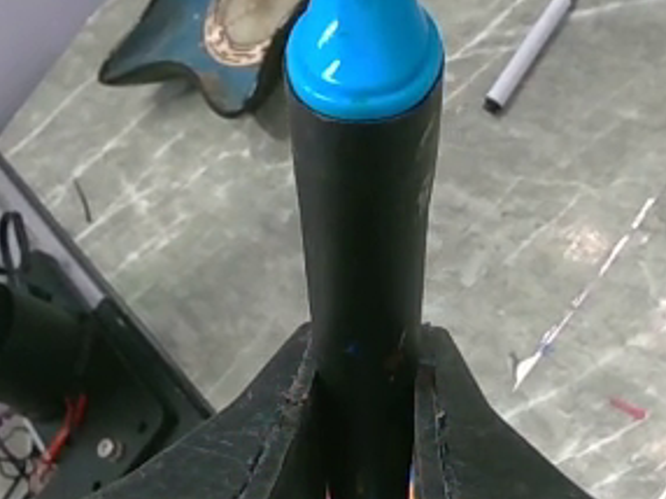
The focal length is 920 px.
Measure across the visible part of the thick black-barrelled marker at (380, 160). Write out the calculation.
True span ≈ 1.5 cm
Edge pixels: (294, 160), (434, 160)
Span in the image = 434 - 294 = 140 px
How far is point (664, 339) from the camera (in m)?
0.371
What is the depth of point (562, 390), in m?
0.384
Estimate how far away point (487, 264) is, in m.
0.431
